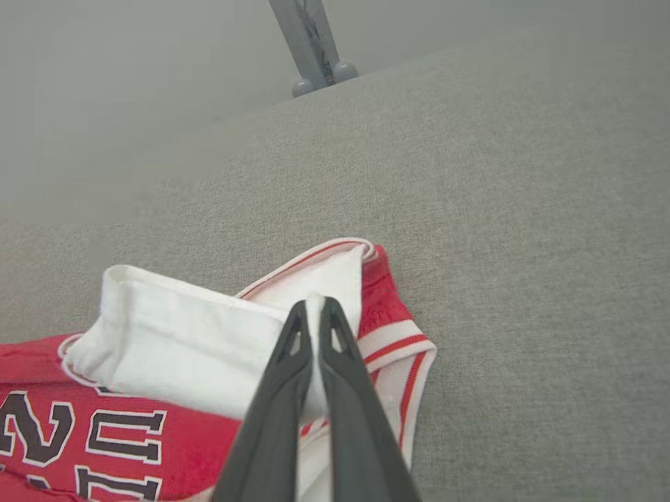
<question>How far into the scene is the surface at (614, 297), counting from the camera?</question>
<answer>151 mm or so.</answer>
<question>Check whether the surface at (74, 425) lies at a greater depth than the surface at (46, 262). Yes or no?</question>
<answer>No.</answer>
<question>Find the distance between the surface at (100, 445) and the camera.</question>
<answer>Roughly 175 mm from the viewpoint.</answer>
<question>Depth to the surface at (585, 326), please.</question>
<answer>Its depth is about 147 mm.</answer>
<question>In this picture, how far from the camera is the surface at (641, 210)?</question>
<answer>It's roughly 170 mm from the lens.</answer>
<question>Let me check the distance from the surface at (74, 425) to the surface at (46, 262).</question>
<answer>roughly 189 mm</answer>
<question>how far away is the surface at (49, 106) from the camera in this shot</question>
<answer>It's about 624 mm away.</answer>
